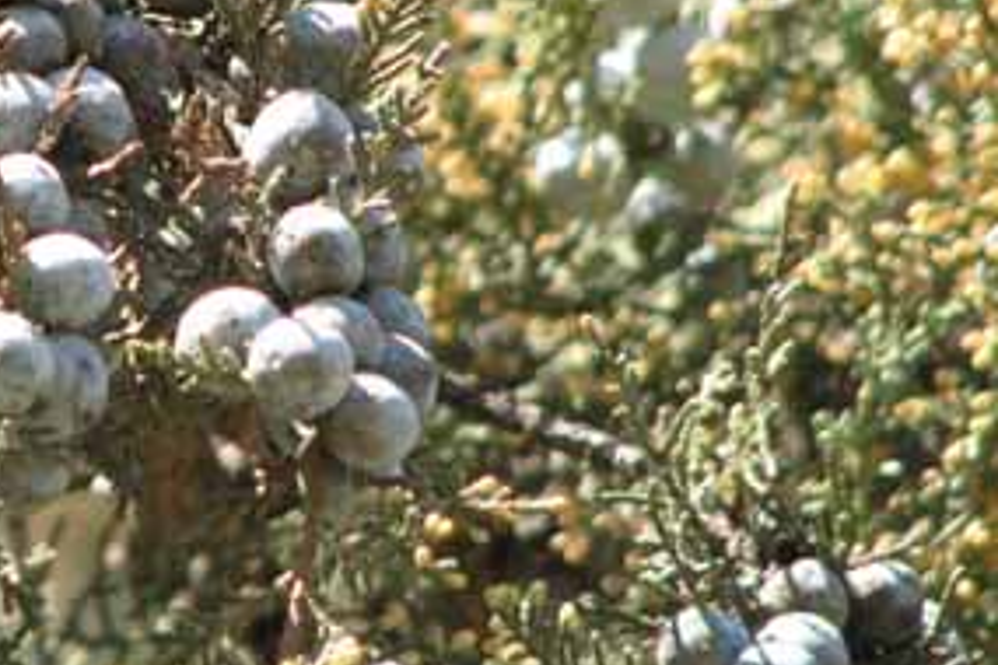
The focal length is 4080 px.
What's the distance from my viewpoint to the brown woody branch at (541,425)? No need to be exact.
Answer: 35 cm, roughly.
